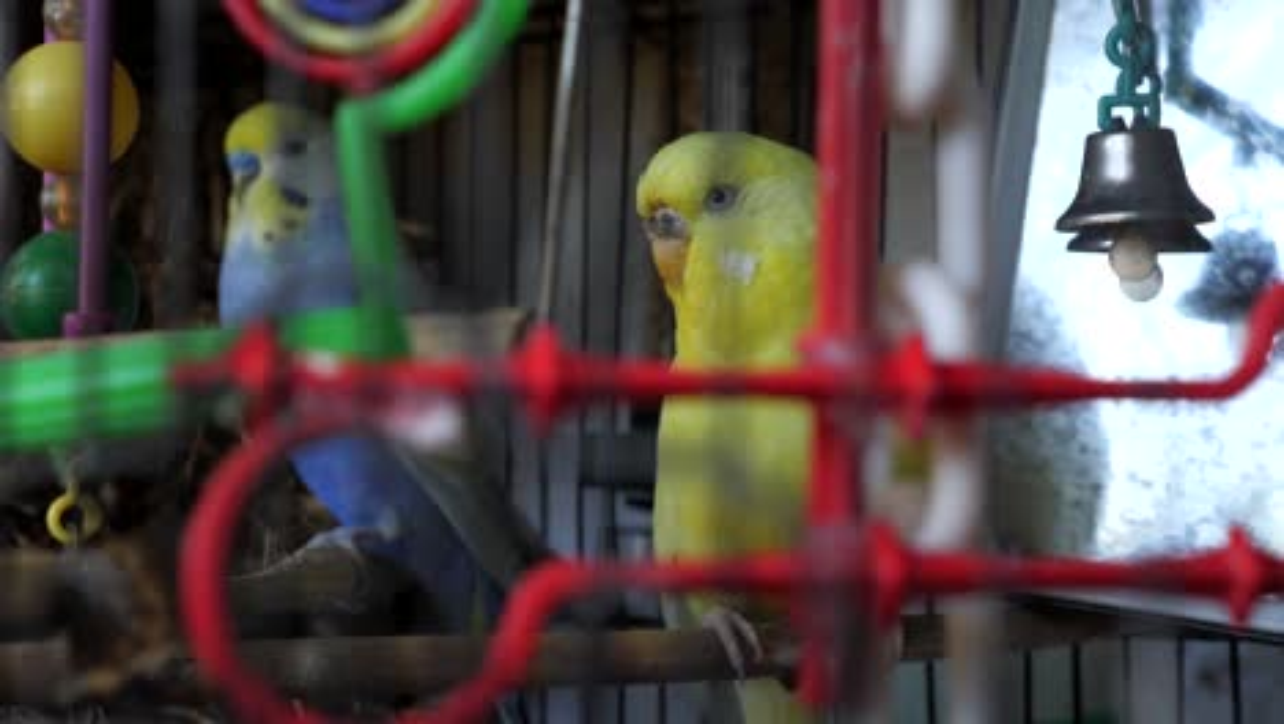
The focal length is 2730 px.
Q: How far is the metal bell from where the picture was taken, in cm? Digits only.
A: 57.5
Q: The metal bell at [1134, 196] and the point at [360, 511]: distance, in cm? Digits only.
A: 21.0
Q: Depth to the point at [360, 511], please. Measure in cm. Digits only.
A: 66.9
